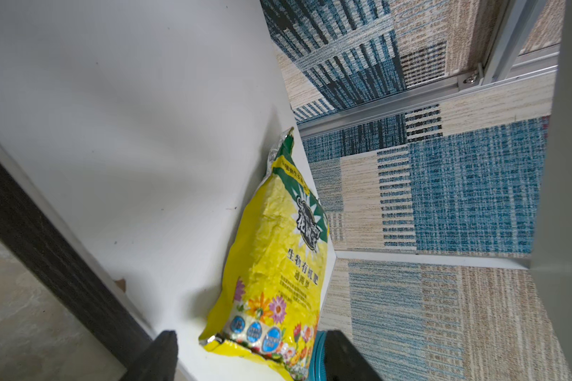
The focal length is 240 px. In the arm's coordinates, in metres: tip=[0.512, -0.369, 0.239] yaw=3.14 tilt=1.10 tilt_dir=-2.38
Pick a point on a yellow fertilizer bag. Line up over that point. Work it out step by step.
Yellow fertilizer bag: at (263, 316)
Spot straight below the gripper: (193, 327)
Error right in the picture ≈ 0.030 m
Error up in the picture ≈ 0.002 m
Picture right, in the arm's axes = (cos(yaw), sin(yaw)) = (cos(3.14), sin(3.14)) = (-1.000, 0.002)
Picture up, in the arm's axes = (-sin(yaw), cos(yaw)) = (-0.002, -1.000)
Move = error right * picture right + error up * picture up = 0.030 * (-1.000, 0.002) + 0.002 * (-0.002, -1.000) = (-0.030, -0.002) m
Goal = tip + move = (0.512, -0.369) + (-0.030, -0.002) = (0.482, -0.371) m
Distance to move = sqrt((-0.030)^2 + (-0.002)^2) = 0.030 m
Lined up before moving (within 0.02 m)? 0.030 >= 0.02, so no
